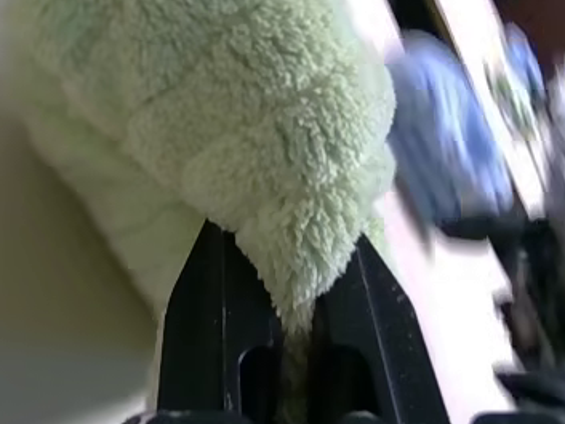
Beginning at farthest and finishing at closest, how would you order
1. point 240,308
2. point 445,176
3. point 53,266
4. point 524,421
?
1. point 445,176
2. point 53,266
3. point 240,308
4. point 524,421

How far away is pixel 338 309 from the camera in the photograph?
0.306ft

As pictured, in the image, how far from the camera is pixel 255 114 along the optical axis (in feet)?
0.331

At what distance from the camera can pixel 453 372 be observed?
433 millimetres

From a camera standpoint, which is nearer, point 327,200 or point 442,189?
point 327,200

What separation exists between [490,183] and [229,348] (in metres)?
0.429

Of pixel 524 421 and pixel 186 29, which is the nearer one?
pixel 524 421

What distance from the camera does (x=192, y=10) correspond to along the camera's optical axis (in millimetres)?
101

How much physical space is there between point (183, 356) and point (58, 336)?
95mm

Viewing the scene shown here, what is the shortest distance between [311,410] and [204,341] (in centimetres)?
2.0

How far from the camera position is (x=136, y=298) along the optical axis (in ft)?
0.648

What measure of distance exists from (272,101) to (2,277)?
97 millimetres

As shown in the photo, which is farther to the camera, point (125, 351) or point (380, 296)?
point (125, 351)

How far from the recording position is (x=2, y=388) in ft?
0.490

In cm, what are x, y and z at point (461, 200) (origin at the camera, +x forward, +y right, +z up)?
(49.1, 13.5, 0.9)

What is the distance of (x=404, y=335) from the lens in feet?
0.296

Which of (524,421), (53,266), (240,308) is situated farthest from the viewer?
(53,266)

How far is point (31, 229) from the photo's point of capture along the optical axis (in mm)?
170

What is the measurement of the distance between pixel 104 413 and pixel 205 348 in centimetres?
10.2

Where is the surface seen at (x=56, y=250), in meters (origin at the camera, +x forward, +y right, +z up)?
(0.176, -0.064, -0.011)

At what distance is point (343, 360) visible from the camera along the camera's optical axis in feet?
0.291

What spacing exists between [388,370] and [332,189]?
2.9 centimetres

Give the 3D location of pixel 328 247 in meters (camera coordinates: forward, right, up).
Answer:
(0.098, 0.007, -0.005)
